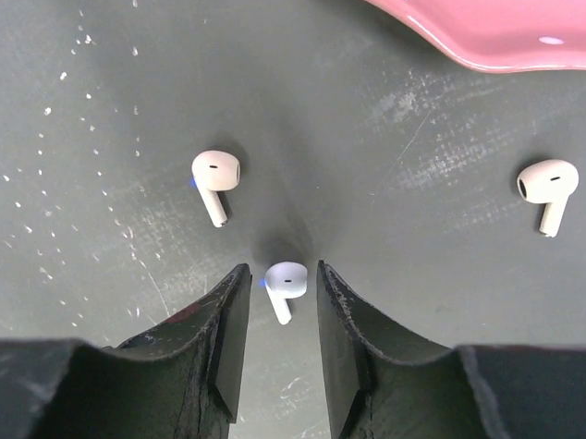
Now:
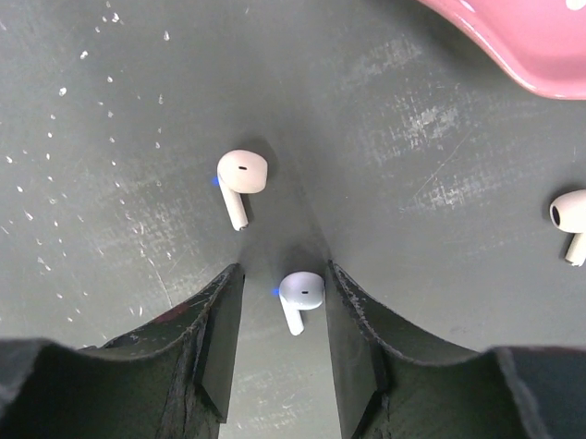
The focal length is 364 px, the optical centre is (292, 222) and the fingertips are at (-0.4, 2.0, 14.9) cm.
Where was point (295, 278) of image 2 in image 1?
[279, 268]
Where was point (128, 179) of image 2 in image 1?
[113, 187]
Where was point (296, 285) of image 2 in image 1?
[279, 274]
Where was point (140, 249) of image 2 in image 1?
[131, 252]
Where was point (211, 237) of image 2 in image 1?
[195, 235]
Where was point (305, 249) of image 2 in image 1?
[285, 239]
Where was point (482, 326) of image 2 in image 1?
[466, 304]
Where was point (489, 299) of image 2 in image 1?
[469, 277]
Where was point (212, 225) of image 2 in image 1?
[195, 224]
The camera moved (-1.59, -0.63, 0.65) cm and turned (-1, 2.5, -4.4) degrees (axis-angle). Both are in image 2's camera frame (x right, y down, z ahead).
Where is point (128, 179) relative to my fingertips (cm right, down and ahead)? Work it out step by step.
In image 1: (113, 187)
Lens distortion: small
Corrected for the turn = (113, 187) rotated by (1, -2.5, 4.4) degrees = (96, 165)
Parallax in x = 96 − 128 = -32 px
Pixels from centre = 96 − 292 = -196 px
Depth = (focal length × move right − pixels from centre × move ahead) / parallax = (364 × (-1.59) − (-196) × 0.65) / (-32) = (-578.76 − (-127.4)) / (-32) = -451.36 / (-32) = 14.1 cm
Right of the camera = (x − centre x) × depth / focal length = (128 − 292) × 14.1 / 364 = -6.4 cm
Down from the camera = (y − centre y) × depth / focal length = (179 − 222) × 14.1 / 364 = -1.7 cm
Offset = (right, down, depth) − fingertips = (-6.4, -1.7, 14.1) − (-0.4, 2.0, 14.9) = (-6.0, -3.7, -0.8) cm
Between the fingers? no
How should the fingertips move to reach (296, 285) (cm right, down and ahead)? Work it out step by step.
In image 1: (279, 274)
Lens distortion: small
Corrected for the turn = (279, 274) rotated by (1, -2.5, 4.4) degrees = (259, 266)
Parallax in x = 259 − 296 = -37 px
Pixels from centre = 259 − 292 = -33 px
Depth = (focal length × move right − pixels from centre × move ahead) / parallax = (364 × (-1.59) − (-33) × 0.65) / (-37) = (-578.76 − (-21.45)) / (-37) = -557.31 / (-37) = 15.1 cm
Right of the camera = (x − centre x) × depth / focal length = (296 − 292) × 15.1 / 364 = 0.2 cm
Down from the camera = (y − centre y) × depth / focal length = (285 − 222) × 15.1 / 364 = 2.6 cm
Offset = (right, down, depth) − fingertips = (0.2, 2.6, 15.1) − (-0.4, 2.0, 14.9) = (0.6, 0.6, 0.2) cm
Between the fingers? yes
